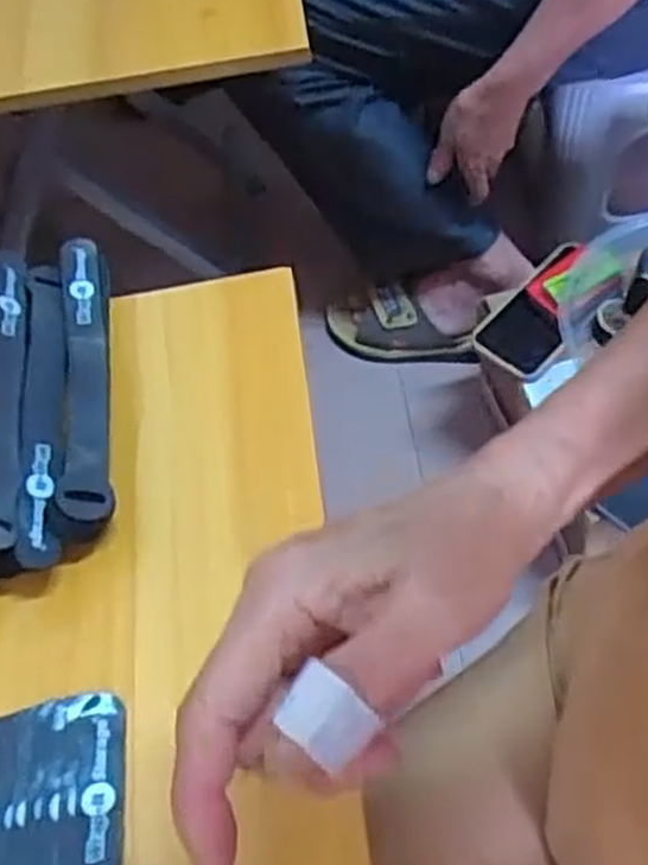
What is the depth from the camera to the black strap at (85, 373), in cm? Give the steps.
Opposite edges: (85, 238), (85, 546)
Physical size across the line of sight: about 16.6 cm
Size in the image = 546 - 238 = 308 px
Focal length: about 920 px
Depth = focal length * physical size / size in the image = 920 * 16.6 / 308 = 49.6 cm
